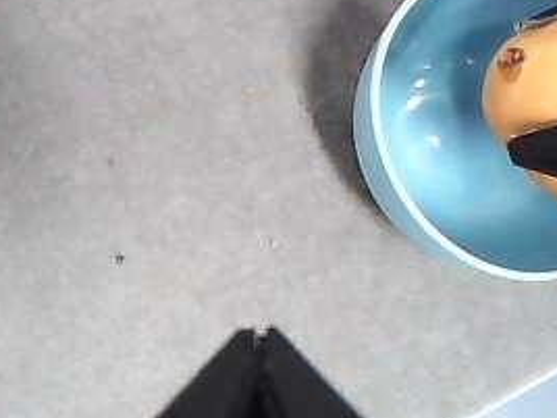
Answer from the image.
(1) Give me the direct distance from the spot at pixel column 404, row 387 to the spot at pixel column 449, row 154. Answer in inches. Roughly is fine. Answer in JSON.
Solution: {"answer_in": 4}
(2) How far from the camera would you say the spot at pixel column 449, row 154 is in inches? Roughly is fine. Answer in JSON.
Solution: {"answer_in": 16}
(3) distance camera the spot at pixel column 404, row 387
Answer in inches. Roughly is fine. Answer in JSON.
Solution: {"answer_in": 15}
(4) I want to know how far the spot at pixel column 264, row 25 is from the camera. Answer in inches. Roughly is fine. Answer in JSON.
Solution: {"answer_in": 15}
